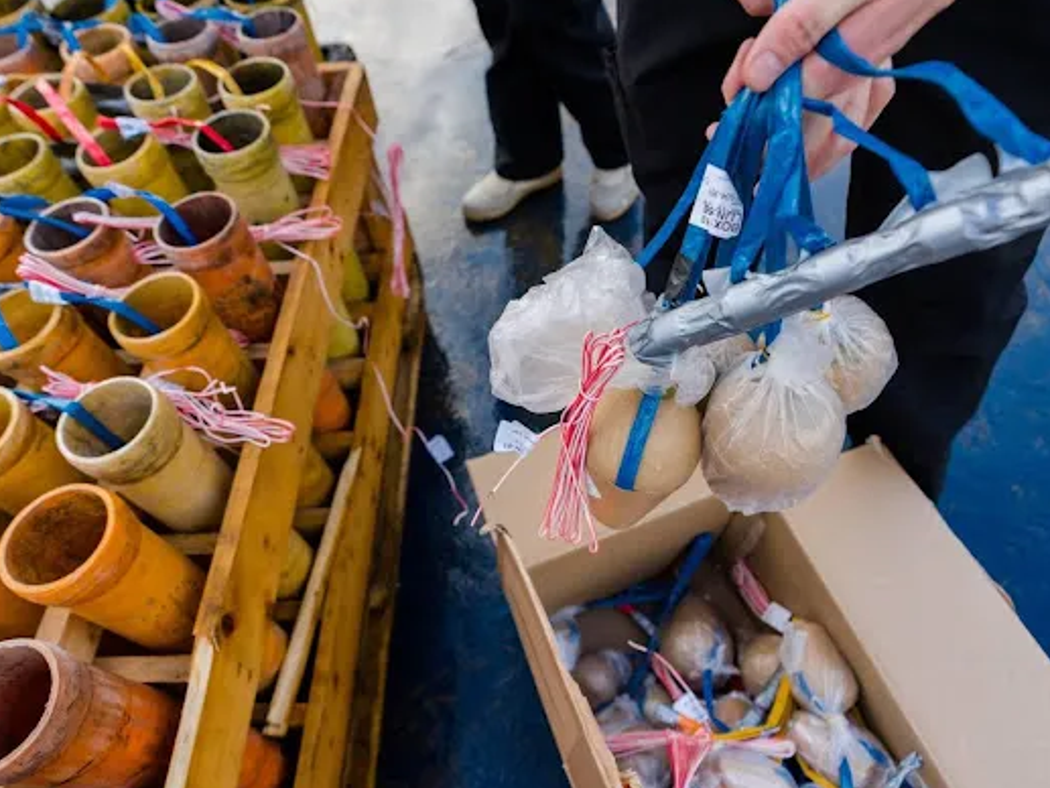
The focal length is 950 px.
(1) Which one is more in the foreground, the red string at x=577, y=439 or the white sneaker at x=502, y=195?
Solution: the red string
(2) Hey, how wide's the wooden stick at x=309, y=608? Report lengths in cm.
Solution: 1.5 centimetres
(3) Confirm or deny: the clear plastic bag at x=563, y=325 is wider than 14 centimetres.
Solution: no
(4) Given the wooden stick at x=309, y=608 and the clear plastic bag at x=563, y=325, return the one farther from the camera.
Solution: the wooden stick
